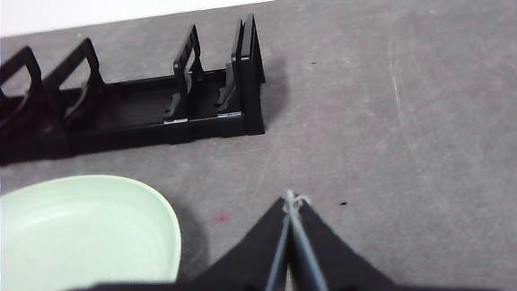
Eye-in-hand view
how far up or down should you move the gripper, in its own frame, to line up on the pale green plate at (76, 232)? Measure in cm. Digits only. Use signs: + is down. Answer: 10.8
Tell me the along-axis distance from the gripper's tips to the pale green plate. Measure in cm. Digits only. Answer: 13.8
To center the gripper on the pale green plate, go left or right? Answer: left
